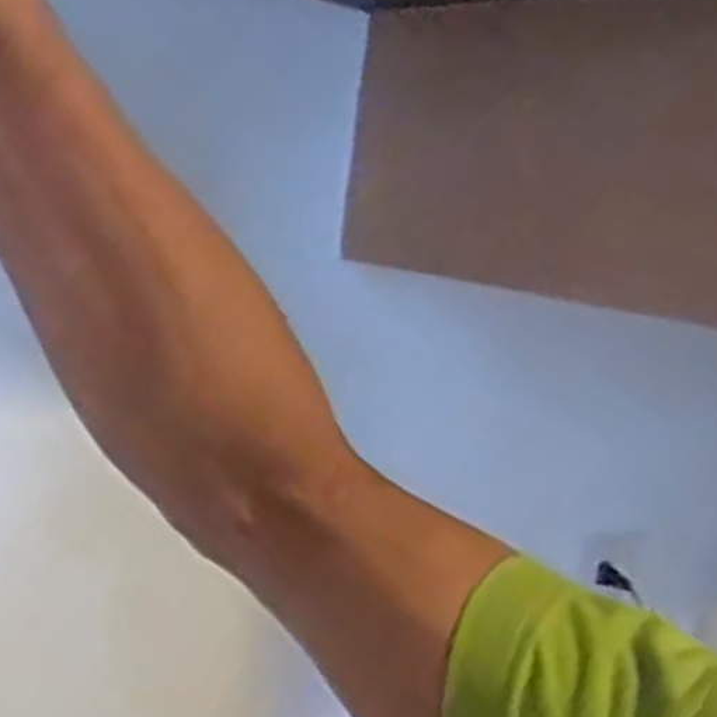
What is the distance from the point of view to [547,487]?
4.082 ft

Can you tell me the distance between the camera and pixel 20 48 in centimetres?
27.1

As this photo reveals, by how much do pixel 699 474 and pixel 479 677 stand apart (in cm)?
95.1

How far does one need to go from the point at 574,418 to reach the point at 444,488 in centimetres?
17.8

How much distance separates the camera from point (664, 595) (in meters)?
1.315

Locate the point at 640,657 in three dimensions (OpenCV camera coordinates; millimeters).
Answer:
(81, 85, 328)

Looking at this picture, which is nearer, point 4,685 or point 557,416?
point 4,685

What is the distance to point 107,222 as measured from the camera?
31.4 centimetres

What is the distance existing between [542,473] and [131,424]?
2.979 feet

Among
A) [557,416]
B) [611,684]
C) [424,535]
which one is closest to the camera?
[611,684]

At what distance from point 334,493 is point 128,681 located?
1.896 feet

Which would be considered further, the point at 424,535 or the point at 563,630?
the point at 424,535

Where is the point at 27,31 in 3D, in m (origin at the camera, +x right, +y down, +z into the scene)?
(-0.085, -0.083, 0.270)

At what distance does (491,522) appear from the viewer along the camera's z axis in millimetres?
1283

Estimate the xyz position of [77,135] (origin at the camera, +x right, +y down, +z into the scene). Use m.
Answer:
(-0.078, -0.062, 0.296)

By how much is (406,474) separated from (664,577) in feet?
1.072

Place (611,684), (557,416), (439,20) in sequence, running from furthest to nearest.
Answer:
(557,416) → (439,20) → (611,684)

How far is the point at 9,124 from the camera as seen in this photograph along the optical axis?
286mm

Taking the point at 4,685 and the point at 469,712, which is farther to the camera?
the point at 4,685

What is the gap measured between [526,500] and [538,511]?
0.023m

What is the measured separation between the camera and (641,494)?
123.5cm

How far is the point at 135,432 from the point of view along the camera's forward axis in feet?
1.233

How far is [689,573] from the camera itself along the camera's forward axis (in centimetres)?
130.4
